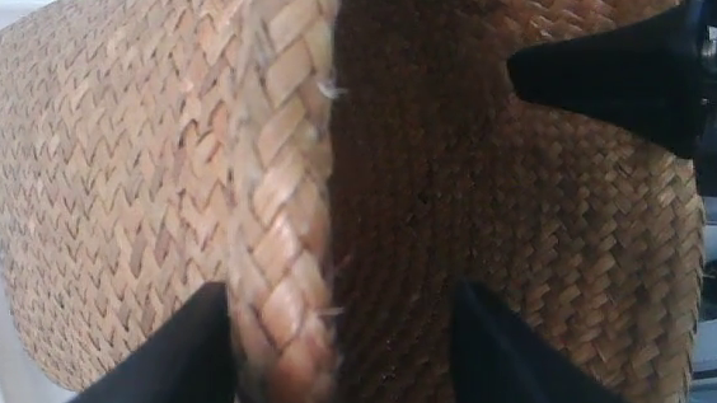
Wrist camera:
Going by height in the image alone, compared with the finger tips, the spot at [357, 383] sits lower.
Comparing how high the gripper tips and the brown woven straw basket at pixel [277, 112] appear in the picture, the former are lower.
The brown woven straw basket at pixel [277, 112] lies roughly 5.2 cm from the fingertips.
